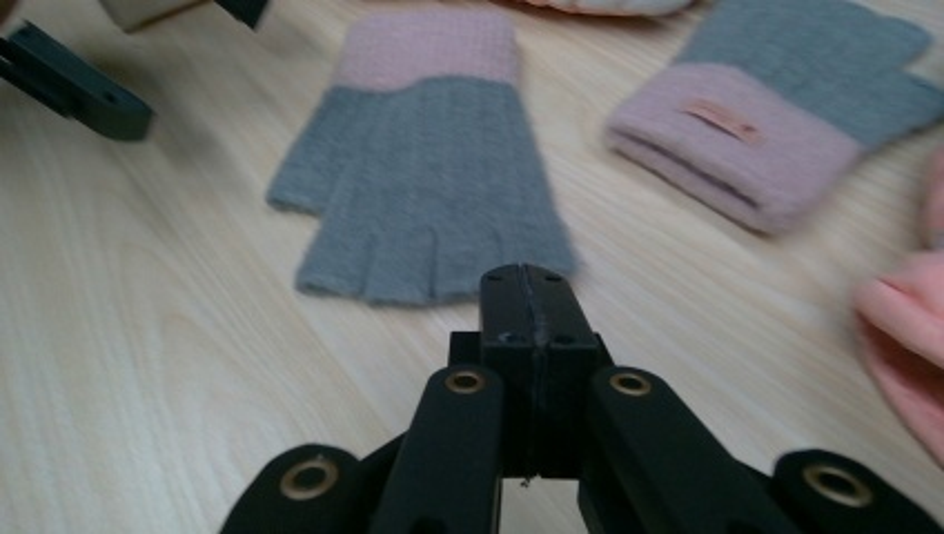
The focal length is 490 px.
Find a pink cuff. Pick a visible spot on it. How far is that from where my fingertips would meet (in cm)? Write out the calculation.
Where the fingertips would meet: at (509, 295), depth ~ 11.2 cm
Pink cuff: at (430, 50), depth ~ 24.3 cm
Forward = object depth - fingertip depth = 24.3 - 11.2 = 13.1 cm
Right of the fingertips ~ -2.9 cm
Down from the fingertips ~ -11.5 cm
Straight-line distance = sqrt(forward**2 + right**2 + down**2) = sqrt(13.1**2 + (-2.9)**2 + (-11.5)**2) = 17.7 cm
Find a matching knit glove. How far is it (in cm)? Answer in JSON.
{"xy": [767, 123], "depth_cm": 17.9}
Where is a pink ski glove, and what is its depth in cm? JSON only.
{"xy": [907, 334], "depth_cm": 11.9}
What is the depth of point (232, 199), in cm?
19.7
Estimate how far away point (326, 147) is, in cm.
19.8
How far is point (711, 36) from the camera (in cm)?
22.5
